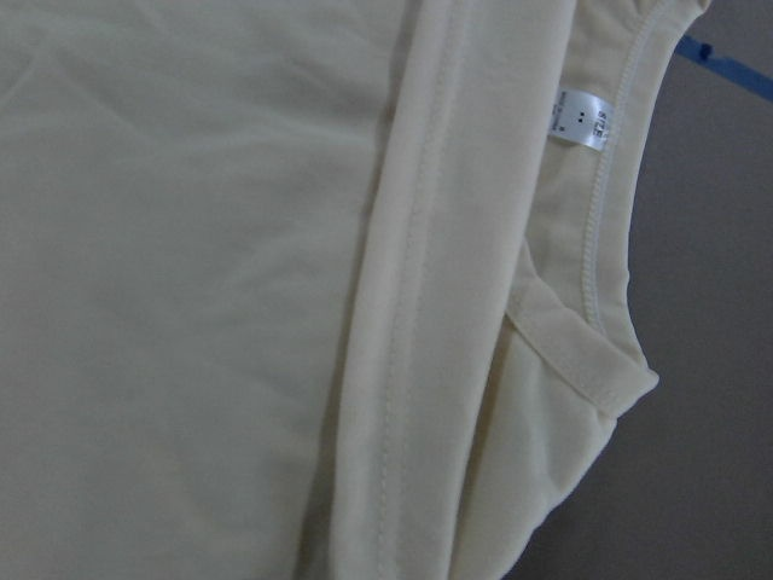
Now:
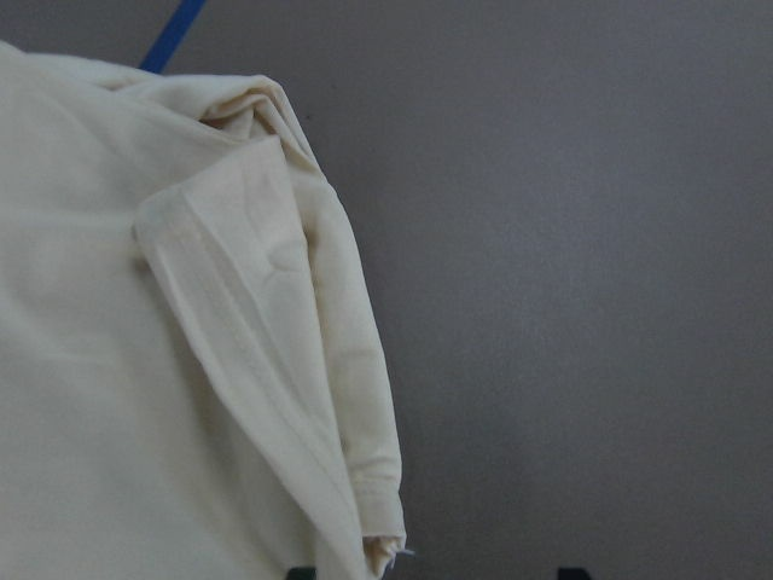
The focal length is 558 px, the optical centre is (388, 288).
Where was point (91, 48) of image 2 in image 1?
out of view
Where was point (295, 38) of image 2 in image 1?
out of view
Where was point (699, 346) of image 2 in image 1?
out of view
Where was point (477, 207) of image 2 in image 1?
out of view
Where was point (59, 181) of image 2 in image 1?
out of view
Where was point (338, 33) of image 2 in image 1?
out of view
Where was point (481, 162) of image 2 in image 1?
out of view
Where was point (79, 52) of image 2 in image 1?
out of view
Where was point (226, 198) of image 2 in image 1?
out of view
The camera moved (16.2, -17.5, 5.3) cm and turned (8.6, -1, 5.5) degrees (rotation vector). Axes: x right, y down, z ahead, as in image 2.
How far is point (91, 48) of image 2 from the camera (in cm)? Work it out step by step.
In image 1: out of view, so can't triangulate
Depth by eye ≈ 25.2 cm
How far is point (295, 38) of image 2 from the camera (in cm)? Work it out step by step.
In image 1: out of view, so can't triangulate
Depth by eye ≈ 26.8 cm
